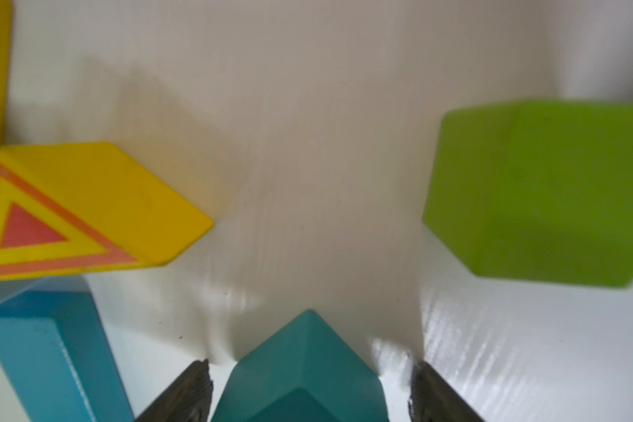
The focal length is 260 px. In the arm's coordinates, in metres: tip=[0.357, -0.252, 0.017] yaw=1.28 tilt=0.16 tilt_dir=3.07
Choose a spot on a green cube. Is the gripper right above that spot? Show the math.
Green cube: at (549, 191)
Spot straight below the gripper: (311, 374)
Gap right in the image ≈ 0.041 m
Gap up in the image ≈ 0.069 m
Image right, in the arm's axes = (cos(yaw), sin(yaw)) = (cos(1.28), sin(1.28)) = (0.287, 0.958)
Image up, in the arm's axes = (-sin(yaw), cos(yaw)) = (-0.958, 0.287)
Move = gap right × image right + gap up × image up = 0.041 × (0.287, 0.958) + 0.069 × (-0.958, 0.287) = (-0.054, 0.059) m
Target = tip + move = (0.357, -0.252) + (-0.054, 0.059) = (0.303, -0.193) m
Distance to move = √((-0.054)² + 0.059²) = 0.080 m
Lined up (within 0.02 m)? 0.080 ≥ 0.02, so no
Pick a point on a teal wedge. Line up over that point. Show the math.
Teal wedge: at (300, 383)
Spot straight below the gripper: (311, 374)
Gap right in the image ≈ -0.002 m
Gap up in the image ≈ 0.020 m (as if seen from straight overhead; perspective puts the point's pixel below the landing spot)
Image right, in the arm's axes = (cos(yaw), sin(yaw)) = (cos(1.28), sin(1.28)) = (0.287, 0.958)
Image up, in the arm's axes = (-sin(yaw), cos(yaw)) = (-0.958, 0.287)
Move = gap right × image right + gap up × image up = -0.002 × (0.287, 0.958) + 0.020 × (-0.958, 0.287) = (-0.020, 0.004) m
Target = tip + move = (0.357, -0.252) + (-0.020, 0.004) = (0.337, -0.248) m
Distance to move = √((-0.020)² + 0.004²) = 0.02040 m
Already lined up (within 0.02 m)? 0.02040 ≥ 0.02, so no
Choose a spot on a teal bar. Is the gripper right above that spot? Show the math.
Teal bar: at (51, 358)
Spot straight below the gripper: (311, 374)
Gap right in the image ≈ -0.090 m
Gap up in the image ≈ 0.011 m
Image right, in the arm's axes = (cos(yaw), sin(yaw)) = (cos(1.28), sin(1.28)) = (0.287, 0.958)
Image up, in the arm's axes = (-sin(yaw), cos(yaw)) = (-0.958, 0.287)
Move = gap right × image right + gap up × image up = -0.090 × (0.287, 0.958) + 0.011 × (-0.958, 0.287) = (-0.036, -0.083) m
Target = tip + move = (0.357, -0.252) + (-0.036, -0.083) = (0.321, -0.335) m
Distance to move = √((-0.036)² + (-0.083)²) = 0.090 m
Lined up (within 0.02 m)? 0.090 ≥ 0.02, so no
